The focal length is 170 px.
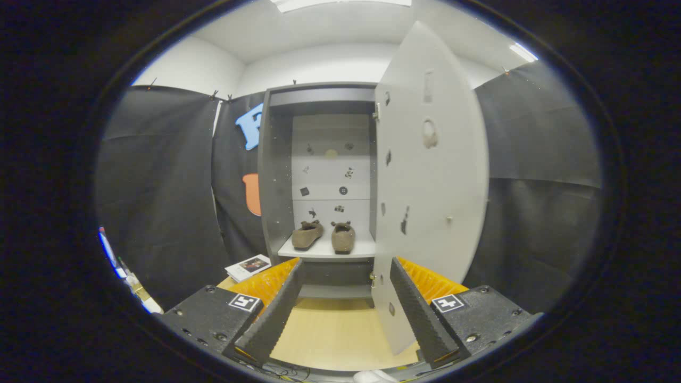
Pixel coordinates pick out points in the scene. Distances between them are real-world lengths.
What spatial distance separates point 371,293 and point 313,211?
18.63 inches

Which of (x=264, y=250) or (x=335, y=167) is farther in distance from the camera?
(x=264, y=250)

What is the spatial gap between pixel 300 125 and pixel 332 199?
429 millimetres

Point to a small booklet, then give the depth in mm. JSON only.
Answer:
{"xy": [248, 266], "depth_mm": 706}

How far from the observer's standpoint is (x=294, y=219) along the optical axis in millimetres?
755

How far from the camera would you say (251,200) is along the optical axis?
3.110 ft

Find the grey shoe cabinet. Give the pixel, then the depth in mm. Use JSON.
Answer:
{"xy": [276, 175], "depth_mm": 596}

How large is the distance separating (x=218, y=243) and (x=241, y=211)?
1.150ft

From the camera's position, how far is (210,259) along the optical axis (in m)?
0.799

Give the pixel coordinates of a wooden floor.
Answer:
[330, 330]

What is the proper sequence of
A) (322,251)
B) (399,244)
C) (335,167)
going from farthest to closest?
(335,167), (322,251), (399,244)

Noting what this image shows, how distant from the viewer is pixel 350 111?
2.148 feet

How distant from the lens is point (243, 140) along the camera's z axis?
3.134ft

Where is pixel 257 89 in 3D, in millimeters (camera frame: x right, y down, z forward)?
(-713, -963, 997)

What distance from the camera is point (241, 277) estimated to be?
1.939 feet

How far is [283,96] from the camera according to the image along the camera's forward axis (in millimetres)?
466

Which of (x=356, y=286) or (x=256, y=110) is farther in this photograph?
(x=256, y=110)

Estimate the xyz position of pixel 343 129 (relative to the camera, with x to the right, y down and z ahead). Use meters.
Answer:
(-0.010, -0.334, 0.740)

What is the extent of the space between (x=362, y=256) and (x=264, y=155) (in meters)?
0.485

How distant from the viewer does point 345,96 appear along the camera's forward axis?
1.588ft
